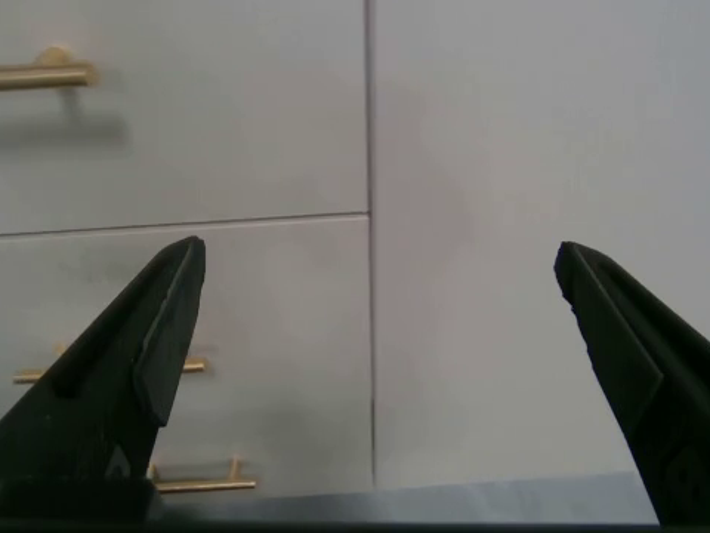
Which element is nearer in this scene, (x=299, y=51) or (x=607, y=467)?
(x=299, y=51)

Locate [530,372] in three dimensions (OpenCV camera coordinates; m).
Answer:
(0.182, 0.110, 0.503)

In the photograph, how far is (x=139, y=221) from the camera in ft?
1.048

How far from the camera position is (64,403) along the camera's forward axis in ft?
0.239

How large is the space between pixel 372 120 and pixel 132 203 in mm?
163

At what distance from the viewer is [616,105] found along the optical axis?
287mm

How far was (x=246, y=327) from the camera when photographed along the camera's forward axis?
0.409m

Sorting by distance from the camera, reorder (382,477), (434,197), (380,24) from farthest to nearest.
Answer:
(382,477) > (434,197) > (380,24)

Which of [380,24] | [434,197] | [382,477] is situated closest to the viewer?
[380,24]

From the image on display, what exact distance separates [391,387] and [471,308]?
13.9cm

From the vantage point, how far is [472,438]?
0.616 metres

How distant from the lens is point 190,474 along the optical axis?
2.012 feet

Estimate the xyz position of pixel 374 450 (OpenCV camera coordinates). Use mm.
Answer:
(25, 236, 617)

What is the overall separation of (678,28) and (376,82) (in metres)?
0.163

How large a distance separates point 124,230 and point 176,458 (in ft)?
1.198

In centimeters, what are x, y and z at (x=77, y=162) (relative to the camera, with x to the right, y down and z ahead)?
(-16.7, -6.3, 28.5)

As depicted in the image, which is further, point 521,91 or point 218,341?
point 218,341

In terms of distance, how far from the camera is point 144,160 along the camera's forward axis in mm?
288

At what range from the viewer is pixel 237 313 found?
1.292 feet

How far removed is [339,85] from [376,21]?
0.125 ft

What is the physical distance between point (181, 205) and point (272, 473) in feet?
1.471

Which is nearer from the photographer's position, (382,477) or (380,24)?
(380,24)

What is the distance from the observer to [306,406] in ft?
1.691
